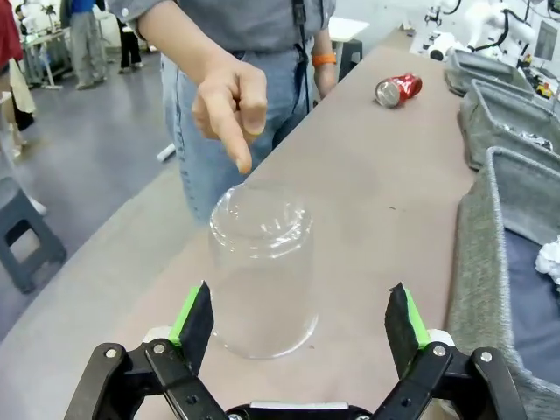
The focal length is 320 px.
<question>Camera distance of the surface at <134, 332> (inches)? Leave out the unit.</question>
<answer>8.9</answer>
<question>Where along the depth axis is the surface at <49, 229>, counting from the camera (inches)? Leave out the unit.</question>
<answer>47.2</answer>
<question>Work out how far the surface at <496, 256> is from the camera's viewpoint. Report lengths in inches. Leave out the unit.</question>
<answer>7.5</answer>
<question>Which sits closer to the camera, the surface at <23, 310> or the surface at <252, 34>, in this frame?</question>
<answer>surface at <252, 34></answer>
